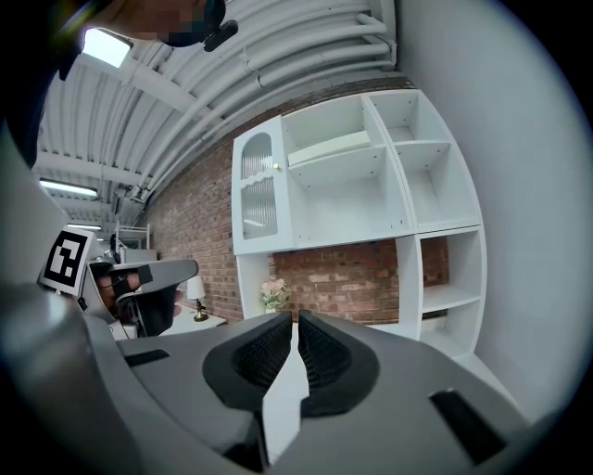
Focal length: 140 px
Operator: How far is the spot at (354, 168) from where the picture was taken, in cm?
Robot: 55.9 cm
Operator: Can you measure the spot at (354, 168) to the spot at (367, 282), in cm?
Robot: 57.0 cm
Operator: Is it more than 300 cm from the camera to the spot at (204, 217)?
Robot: no
